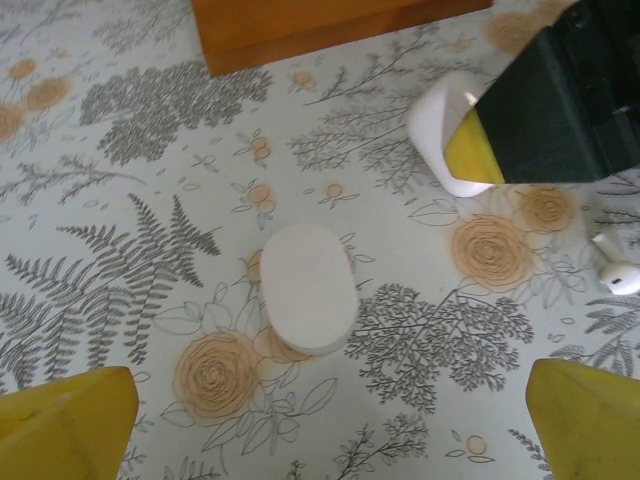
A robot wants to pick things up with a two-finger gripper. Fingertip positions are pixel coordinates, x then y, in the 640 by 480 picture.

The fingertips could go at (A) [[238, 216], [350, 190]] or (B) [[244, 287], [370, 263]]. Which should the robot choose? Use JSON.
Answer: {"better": "B", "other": "misses"}

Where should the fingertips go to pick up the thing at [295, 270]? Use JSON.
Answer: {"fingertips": [[246, 308], [374, 282]]}

